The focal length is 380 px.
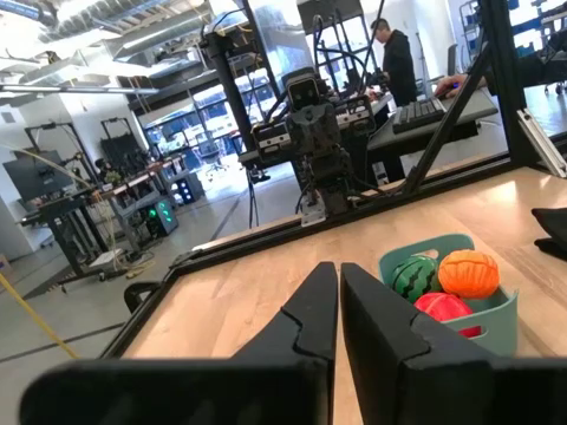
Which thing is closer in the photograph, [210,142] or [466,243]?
[466,243]

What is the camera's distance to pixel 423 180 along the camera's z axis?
0.764 m

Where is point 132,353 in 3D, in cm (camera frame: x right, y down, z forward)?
(-21.6, 20.3, 55.9)

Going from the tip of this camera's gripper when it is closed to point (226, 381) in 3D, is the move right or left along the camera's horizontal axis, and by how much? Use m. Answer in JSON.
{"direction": "left", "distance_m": 0.022}

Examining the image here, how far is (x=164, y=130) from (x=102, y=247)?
1.832 m

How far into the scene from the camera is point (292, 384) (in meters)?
0.035

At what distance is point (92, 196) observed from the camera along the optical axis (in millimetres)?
3849

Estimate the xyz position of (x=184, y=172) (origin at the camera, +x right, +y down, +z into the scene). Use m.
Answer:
(-1.298, -0.524, 5.153)

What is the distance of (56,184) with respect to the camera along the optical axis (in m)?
3.865

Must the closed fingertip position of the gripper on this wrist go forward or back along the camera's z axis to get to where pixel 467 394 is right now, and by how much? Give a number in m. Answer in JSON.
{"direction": "back", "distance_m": 0.068}

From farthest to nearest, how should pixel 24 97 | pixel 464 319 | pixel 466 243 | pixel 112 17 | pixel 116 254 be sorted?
pixel 24 97 → pixel 112 17 → pixel 116 254 → pixel 466 243 → pixel 464 319

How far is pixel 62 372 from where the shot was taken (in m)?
0.036

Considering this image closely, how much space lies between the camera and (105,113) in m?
5.304

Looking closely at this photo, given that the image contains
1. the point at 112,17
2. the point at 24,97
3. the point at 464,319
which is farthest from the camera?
the point at 24,97

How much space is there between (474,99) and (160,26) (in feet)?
15.845

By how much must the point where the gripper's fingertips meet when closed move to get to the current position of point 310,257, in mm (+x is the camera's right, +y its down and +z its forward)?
(30, 58, 543)

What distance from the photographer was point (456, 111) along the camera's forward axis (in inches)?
27.46

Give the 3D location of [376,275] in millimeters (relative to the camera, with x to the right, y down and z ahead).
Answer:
(126, 86, 511)

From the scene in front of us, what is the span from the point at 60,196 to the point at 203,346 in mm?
3920

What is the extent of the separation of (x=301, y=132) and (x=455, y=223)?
0.272 metres

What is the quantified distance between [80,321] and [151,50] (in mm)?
3743

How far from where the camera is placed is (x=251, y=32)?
3.910 feet

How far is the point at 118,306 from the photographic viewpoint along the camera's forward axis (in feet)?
10.132

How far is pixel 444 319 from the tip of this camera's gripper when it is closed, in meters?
0.238

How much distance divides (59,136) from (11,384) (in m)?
3.148

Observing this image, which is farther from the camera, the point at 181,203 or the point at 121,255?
the point at 181,203

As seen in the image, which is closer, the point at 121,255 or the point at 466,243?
the point at 466,243
